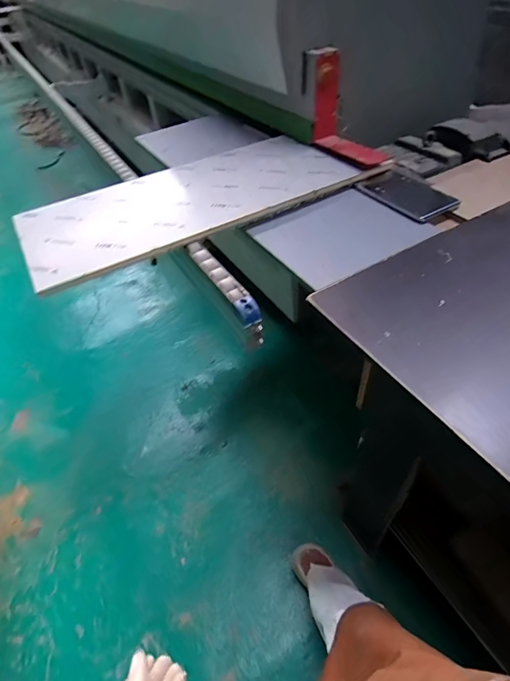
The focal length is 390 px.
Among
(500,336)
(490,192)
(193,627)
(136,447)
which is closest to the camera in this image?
(500,336)

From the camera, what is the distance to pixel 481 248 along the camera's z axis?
82.0 cm

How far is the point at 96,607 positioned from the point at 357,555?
2.745ft

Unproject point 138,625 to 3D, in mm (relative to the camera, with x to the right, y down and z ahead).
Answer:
(-354, 863, 1177)

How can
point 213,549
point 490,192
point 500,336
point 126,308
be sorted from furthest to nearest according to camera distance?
1. point 126,308
2. point 213,549
3. point 490,192
4. point 500,336

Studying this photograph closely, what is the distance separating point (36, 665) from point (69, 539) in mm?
331

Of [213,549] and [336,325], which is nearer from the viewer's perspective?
[336,325]

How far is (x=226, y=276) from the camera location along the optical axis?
0.822m

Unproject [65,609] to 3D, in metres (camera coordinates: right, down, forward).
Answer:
(-0.585, 0.828, 1.195)

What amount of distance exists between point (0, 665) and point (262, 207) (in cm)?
144.8

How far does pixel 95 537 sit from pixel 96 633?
26.9 cm

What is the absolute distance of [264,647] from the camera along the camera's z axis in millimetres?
1099

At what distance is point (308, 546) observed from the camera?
1209mm

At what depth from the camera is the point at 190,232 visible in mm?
909

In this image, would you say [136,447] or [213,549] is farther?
[136,447]

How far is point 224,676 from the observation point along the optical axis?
107.2 cm

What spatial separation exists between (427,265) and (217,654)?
118.9 centimetres

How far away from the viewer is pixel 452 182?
1074mm

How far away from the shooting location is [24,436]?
168.6 cm

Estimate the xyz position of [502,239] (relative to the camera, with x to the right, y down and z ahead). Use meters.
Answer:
(0.533, -0.218, 0.835)

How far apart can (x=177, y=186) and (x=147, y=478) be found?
102.4 cm

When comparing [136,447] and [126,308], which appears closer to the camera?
[136,447]

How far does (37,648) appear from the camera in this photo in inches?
44.27
